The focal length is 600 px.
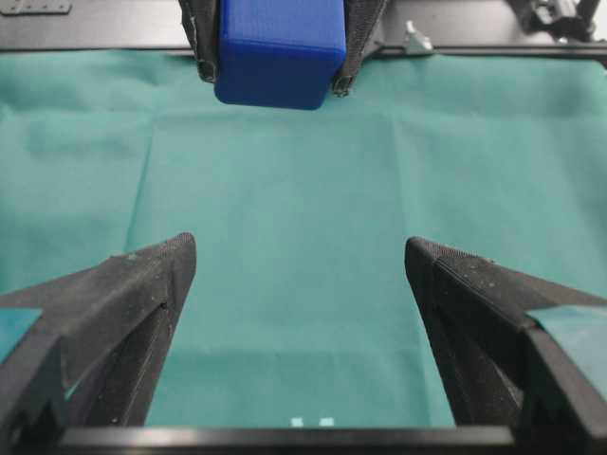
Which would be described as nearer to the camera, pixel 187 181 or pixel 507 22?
pixel 187 181

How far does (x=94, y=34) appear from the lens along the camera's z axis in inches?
26.59

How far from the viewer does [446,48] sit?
65.0cm

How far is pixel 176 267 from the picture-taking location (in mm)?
147

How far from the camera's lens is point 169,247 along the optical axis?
146 millimetres

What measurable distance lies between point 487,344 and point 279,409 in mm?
318

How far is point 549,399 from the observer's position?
0.297 ft

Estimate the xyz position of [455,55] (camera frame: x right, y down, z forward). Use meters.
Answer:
(0.174, -0.180, 0.643)

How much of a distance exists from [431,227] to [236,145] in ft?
0.64

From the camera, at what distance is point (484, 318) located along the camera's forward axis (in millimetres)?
114

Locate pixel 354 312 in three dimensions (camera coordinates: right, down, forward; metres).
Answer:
(0.047, 0.067, 0.459)

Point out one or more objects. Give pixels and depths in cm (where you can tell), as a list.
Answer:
- designated position (312, 421)
- black rail (474, 50): 64.6 cm
- blue block (280, 52)

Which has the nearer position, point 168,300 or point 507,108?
point 168,300

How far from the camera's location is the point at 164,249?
144mm

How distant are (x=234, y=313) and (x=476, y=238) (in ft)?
0.69

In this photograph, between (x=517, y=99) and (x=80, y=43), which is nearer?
(x=517, y=99)

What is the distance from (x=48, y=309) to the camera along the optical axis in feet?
0.33

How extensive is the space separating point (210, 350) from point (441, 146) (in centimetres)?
29.0
